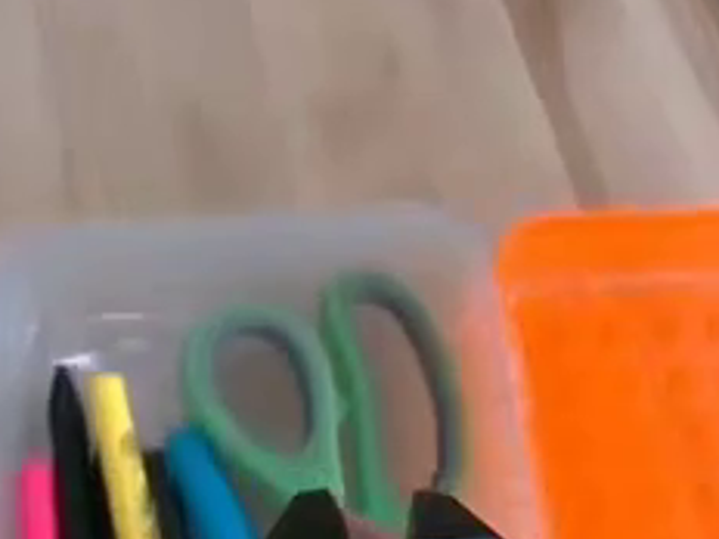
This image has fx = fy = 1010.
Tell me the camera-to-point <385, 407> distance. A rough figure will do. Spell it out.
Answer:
twenty-seven centimetres
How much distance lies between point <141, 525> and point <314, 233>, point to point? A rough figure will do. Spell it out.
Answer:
nine centimetres
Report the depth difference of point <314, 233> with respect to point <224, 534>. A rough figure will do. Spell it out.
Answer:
four centimetres
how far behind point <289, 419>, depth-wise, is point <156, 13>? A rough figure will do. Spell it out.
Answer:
seven centimetres
